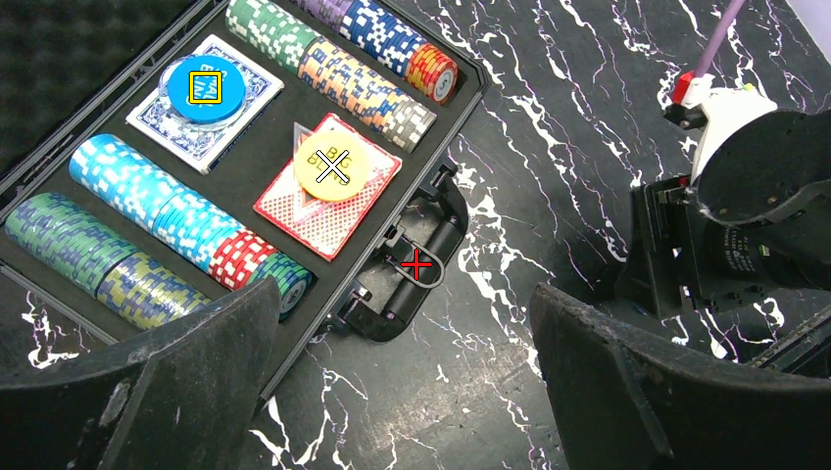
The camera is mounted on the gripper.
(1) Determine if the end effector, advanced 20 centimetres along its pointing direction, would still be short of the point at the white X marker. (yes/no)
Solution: no
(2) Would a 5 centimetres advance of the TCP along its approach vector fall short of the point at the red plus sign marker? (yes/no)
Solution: yes
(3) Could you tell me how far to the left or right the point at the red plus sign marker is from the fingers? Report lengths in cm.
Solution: right: 1.0
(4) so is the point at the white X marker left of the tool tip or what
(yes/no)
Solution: yes
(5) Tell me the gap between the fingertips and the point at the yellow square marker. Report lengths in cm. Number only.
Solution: 22.7
